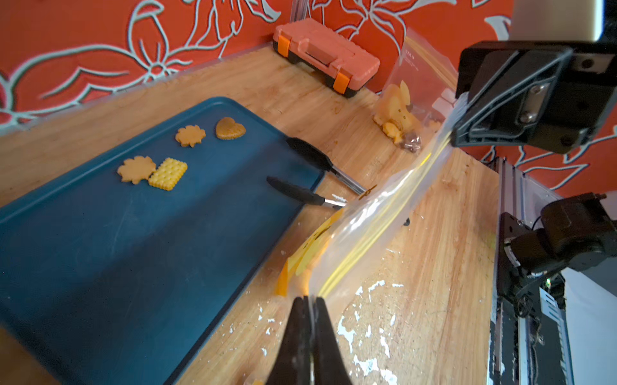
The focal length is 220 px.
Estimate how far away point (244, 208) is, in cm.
32.6
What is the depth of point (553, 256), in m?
0.35
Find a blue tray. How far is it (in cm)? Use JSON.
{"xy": [129, 265], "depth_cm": 25.0}
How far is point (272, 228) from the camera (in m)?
0.32
